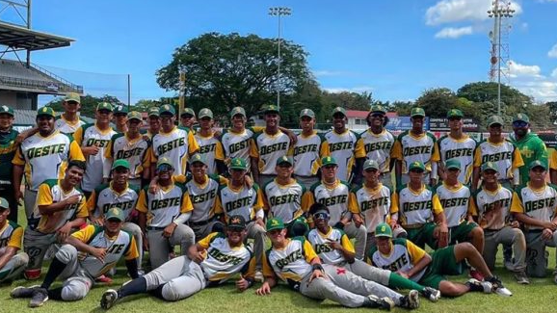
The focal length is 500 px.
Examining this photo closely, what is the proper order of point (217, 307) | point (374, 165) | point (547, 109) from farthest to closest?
point (547, 109) > point (374, 165) > point (217, 307)

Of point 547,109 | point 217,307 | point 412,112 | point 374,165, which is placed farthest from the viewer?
point 547,109

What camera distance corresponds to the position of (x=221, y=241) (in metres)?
5.79

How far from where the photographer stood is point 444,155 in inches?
271

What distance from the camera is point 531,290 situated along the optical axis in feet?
17.9

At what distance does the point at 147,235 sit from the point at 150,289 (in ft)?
3.68

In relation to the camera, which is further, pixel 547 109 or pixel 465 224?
pixel 547 109

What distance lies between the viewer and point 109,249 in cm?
571

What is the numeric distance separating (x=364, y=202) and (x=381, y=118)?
135 centimetres

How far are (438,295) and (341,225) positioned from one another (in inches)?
59.4

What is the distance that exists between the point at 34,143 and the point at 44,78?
193 feet

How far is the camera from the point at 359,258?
6.00 metres

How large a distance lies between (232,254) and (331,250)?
1.11m

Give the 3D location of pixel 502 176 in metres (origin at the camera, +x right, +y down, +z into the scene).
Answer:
(2.99, 0.27, 6.60)

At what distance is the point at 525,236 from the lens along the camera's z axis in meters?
6.09

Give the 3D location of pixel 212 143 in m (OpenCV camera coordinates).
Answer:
(-0.93, -0.18, 7.17)

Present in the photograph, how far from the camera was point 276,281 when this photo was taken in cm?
560

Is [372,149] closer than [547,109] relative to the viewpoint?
Yes

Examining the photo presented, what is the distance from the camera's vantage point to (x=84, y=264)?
562cm

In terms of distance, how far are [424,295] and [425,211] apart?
1289 millimetres

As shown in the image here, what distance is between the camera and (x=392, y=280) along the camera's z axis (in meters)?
5.20

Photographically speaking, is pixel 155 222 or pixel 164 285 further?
pixel 155 222

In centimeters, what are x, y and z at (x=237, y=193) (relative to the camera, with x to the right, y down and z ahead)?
(-51, 46, 636)
